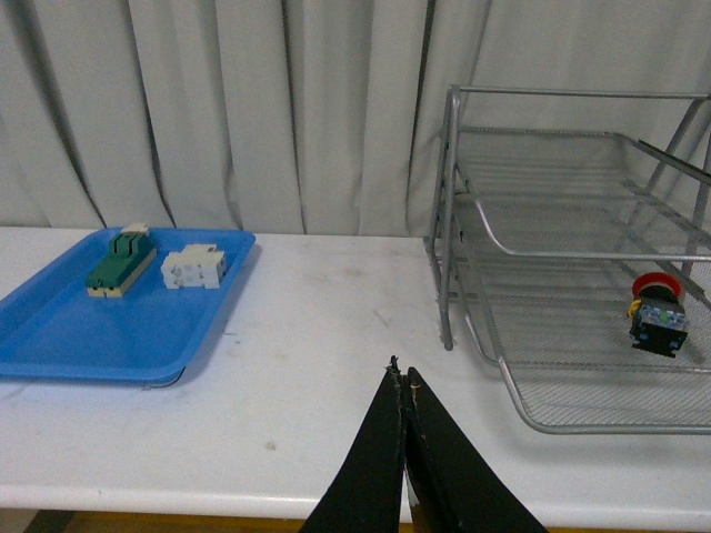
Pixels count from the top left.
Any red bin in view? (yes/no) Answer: No.
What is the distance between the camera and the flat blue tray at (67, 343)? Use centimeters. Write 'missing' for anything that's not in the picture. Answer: The flat blue tray at (67, 343) is at a depth of 50.9cm.
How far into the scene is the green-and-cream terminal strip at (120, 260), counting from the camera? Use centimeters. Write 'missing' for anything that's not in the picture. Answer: The depth of the green-and-cream terminal strip at (120, 260) is 62.1cm.
